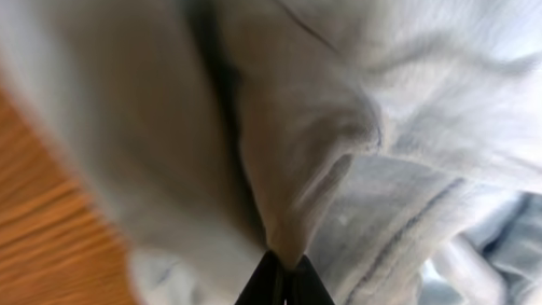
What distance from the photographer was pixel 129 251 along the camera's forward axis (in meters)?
0.17

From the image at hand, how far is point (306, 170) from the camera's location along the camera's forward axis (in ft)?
0.34

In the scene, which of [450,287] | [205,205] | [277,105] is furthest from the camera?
[450,287]

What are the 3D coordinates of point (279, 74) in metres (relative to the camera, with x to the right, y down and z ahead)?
(0.003, -0.023, 0.103)

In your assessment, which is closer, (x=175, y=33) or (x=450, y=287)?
(x=175, y=33)

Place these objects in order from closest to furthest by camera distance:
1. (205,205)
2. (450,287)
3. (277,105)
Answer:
1. (277,105)
2. (205,205)
3. (450,287)

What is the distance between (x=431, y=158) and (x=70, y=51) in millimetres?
123

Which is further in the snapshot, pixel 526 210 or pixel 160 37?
pixel 526 210

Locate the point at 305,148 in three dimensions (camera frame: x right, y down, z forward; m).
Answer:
(0.010, -0.001, 0.105)

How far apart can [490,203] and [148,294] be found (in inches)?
6.12

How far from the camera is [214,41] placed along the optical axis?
107 mm

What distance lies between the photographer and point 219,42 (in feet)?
0.35

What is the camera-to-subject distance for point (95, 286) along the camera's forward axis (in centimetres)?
17.7

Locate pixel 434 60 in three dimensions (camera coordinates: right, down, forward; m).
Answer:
(0.049, -0.028, 0.102)

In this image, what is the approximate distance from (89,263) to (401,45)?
165 millimetres

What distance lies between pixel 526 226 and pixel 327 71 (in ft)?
0.34

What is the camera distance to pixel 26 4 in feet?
0.34

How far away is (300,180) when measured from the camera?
0.343 feet

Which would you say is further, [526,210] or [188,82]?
[526,210]

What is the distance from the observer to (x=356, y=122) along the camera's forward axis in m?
0.11

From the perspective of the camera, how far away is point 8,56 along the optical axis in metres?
0.12

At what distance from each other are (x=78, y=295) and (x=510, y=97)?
0.21 m

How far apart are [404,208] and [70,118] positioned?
0.404 ft
